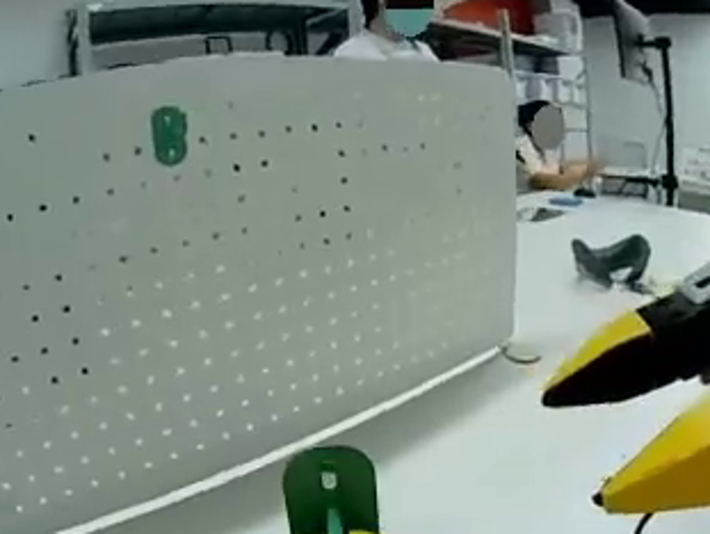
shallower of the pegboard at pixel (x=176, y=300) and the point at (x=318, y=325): pegboard at pixel (x=176, y=300)
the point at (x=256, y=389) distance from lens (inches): 16.8
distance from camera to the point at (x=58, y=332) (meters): 0.310
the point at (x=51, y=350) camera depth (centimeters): 30.8
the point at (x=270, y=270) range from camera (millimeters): 412
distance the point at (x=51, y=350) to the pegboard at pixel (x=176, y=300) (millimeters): 110
